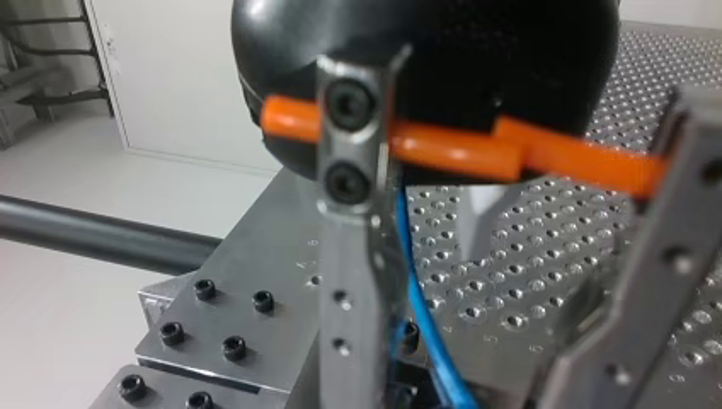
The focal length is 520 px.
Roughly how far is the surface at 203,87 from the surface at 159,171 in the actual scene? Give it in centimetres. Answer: 32 centimeters
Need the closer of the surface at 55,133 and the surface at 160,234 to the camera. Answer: the surface at 160,234
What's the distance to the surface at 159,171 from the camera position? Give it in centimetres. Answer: 165 centimeters
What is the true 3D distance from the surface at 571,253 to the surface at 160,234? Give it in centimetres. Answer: 26 centimeters
